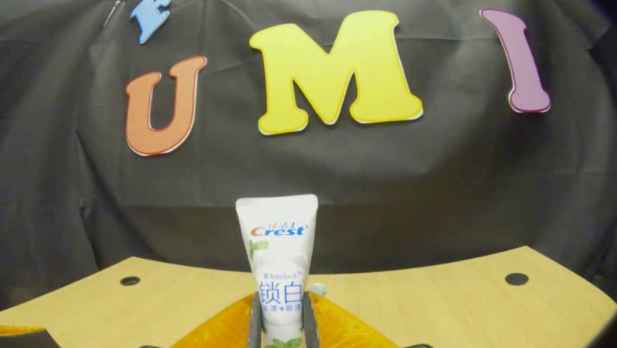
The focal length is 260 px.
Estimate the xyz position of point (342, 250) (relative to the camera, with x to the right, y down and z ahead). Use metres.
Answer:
(0.077, 0.191, 0.532)

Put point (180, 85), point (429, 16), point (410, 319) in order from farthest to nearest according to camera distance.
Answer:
point (180, 85), point (429, 16), point (410, 319)

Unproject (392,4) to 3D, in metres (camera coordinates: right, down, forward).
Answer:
(0.228, -0.492, 0.474)

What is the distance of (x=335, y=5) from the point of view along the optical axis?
1.688ft

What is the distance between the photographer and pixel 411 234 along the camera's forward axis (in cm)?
50.4

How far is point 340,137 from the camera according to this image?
52.4 centimetres

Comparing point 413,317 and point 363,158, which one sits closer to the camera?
point 413,317

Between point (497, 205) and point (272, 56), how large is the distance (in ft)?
2.17

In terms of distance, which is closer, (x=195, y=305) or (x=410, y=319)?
(x=410, y=319)

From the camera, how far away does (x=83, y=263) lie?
0.60m

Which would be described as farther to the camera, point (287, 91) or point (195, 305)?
point (287, 91)

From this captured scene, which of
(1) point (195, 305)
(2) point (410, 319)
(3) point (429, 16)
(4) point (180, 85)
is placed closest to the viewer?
(2) point (410, 319)

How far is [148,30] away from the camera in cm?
67.2

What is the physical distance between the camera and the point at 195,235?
57.9cm

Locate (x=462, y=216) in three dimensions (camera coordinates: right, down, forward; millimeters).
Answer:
(343, 102, 473)

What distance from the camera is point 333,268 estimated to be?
1.764 feet

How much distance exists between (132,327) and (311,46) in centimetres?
77.2

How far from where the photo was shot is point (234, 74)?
1.905 feet

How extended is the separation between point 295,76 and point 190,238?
524 millimetres

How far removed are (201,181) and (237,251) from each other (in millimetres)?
212

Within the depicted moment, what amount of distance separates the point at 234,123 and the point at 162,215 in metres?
0.35

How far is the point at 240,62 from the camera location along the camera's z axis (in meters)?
0.58

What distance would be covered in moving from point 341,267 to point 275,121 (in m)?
0.41
